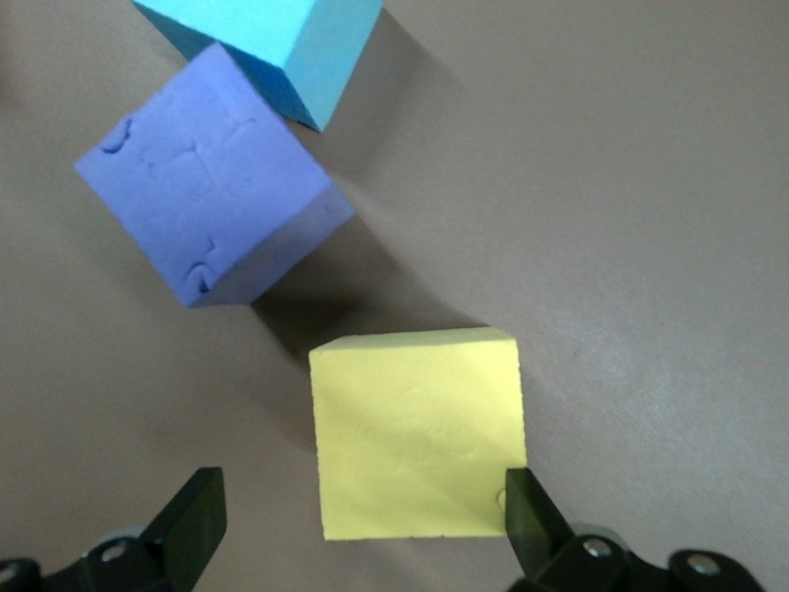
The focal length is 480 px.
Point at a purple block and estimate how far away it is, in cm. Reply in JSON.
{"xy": [202, 202], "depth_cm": 14.8}
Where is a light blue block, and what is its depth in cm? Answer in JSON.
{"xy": [264, 45], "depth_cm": 14.8}
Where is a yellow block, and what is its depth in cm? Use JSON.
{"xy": [417, 432], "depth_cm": 14.3}
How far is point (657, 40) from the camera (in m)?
0.195
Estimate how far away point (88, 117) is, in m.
0.213
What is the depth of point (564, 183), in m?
0.197
